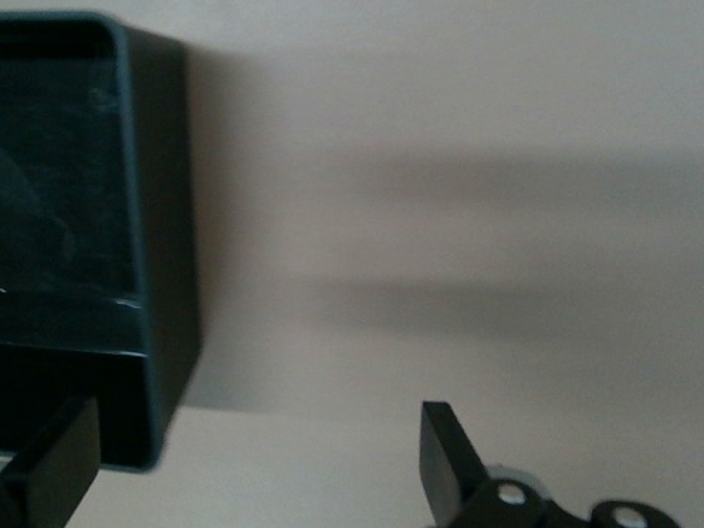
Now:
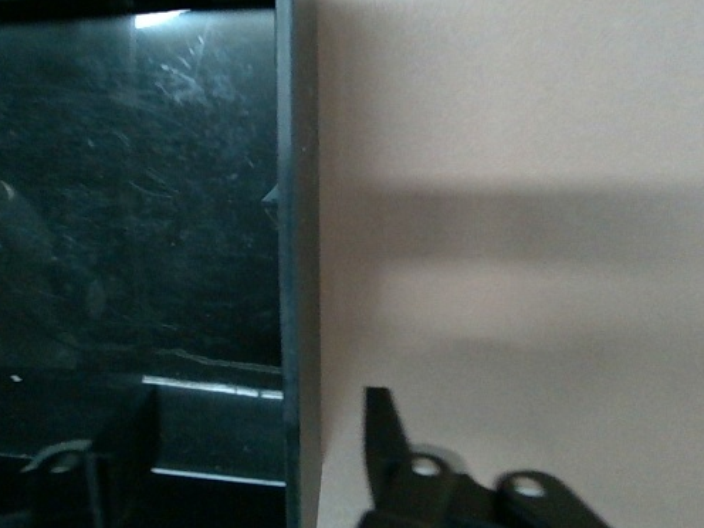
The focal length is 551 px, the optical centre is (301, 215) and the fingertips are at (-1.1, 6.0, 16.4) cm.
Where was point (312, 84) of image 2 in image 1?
[175, 110]
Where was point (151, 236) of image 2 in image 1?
[89, 197]
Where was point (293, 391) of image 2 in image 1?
[144, 299]
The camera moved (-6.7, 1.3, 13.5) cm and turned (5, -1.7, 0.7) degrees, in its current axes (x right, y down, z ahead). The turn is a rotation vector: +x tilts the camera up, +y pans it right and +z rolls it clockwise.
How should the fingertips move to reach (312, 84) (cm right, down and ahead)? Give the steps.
In image 1: (175, 110)
Lens distortion: small
Without the rotation = (175, 110) rotated by (-5, 1.7, -0.7) degrees = (193, 161)
Disparity in x = 193 - 312 = -119 px
Pixels from centre = 193 - 301 = -108 px
Depth = (focal length * move right - pixels from centre * move ahead) / disparity = (551 * (-6.7) - (-108) * 13.5) / (-119) = (-3691.7 - (-1458)) / (-119) = -2233.7 / (-119) = 18.8 cm
Right of the camera = (x - centre x) * depth / focal length = (312 - 301) * 18.8 / 551 = 0.4 cm
Down from the camera = (y - centre y) * depth / focal length = (84 - 215) * 18.8 / 551 = -4.5 cm
Offset = (right, down, depth) - fingertips = (0.4, -4.5, 18.8) - (-1.1, 6.0, 16.4) = (1.5, -10.5, 2.4) cm
Would the fingertips close on that exact spot? no
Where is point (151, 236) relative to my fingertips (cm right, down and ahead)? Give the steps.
In image 1: (89, 197)
Lens distortion: small
Without the rotation = (89, 197) rotated by (-5, 1.7, -0.7) degrees = (107, 248)
Disparity in x = 107 - 151 = -44 px
Pixels from centre = 107 - 301 = -194 px
Depth = (focal length * move right - pixels from centre * move ahead) / disparity = (551 * (-6.7) - (-194) * 13.5) / (-44) = (-3691.7 - (-2619)) / (-44) = -1072.7 / (-44) = 24.4 cm
Right of the camera = (x - centre x) * depth / focal length = (151 - 301) * 24.4 / 551 = -6.6 cm
Down from the camera = (y - centre y) * depth / focal length = (236 - 215) * 24.4 / 551 = 0.9 cm
Offset = (right, down, depth) - fingertips = (-6.6, 0.9, 24.4) - (-1.1, 6.0, 16.4) = (-5.5, -5.1, 8.0) cm
Would the fingertips close on that exact spot? no
